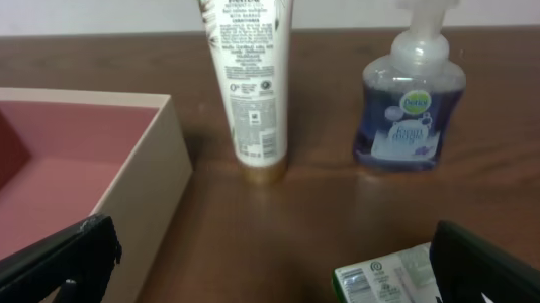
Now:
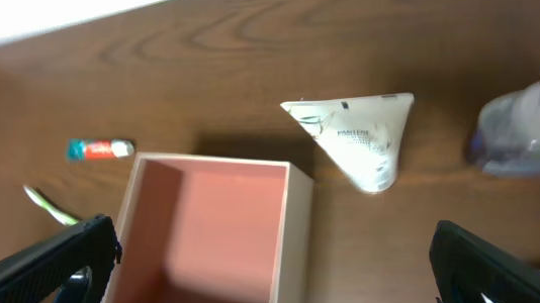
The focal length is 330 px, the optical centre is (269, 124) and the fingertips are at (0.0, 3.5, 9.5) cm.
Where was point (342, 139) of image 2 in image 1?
[231, 14]
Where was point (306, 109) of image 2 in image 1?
out of view
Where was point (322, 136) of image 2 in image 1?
[213, 3]
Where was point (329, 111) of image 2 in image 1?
out of view
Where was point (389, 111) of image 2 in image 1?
out of view
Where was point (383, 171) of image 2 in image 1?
[269, 97]
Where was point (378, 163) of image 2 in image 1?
[265, 68]
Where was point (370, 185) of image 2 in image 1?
[252, 135]
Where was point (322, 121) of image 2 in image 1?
out of view
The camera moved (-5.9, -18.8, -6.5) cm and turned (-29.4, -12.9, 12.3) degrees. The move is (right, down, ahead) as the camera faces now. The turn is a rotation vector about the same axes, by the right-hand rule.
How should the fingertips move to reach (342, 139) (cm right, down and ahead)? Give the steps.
Same point in image 1: (231, 14)
Lens distortion: small
Corrected for the turn = (231, 14) rotated by (29.4, 12.9, -12.3) degrees = (252, -228)
Shift in y = -228 - 139 = -367 px
Pixels from centre = -228 - 124 = -352 px
Depth = (focal length * move down - pixels from centre * move ahead) / shift = (330 * (-18.8) - (-352) * (-6.5)) / (-367) = (-6204 - 2288) / (-367) = -8492 / (-367) = 23.1 cm
Right of the camera = (x - centre x) * depth / focal length = (342 - 269) * 23.1 / 330 = 5.1 cm
Down from the camera = (y - centre y) * depth / focal length = (139 - 124) * 23.1 / 330 = 1.1 cm
Offset = (right, down, depth) - fingertips = (5.1, 1.1, 23.1) - (0.0, 3.5, 9.5) = (5.1, -2.4, 13.6) cm
Would the fingertips close on that exact spot? no
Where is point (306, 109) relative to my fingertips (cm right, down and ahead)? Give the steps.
Same point in image 1: out of view, so can't triangulate
Depth ≈ 20.3 cm
Right of the camera = (x - centre x) * depth / focal length = (306 - 269) * 20.3 / 330 = 2.3 cm
Down from the camera = (y - centre y) * depth / focal length = (109 - 124) * 20.3 / 330 = -0.9 cm
Offset = (right, down, depth) - fingertips = (2.3, -0.9, 20.3) - (0.0, 3.5, 9.5) = (2.3, -4.4, 10.8) cm
Would the fingertips close on that exact spot? no
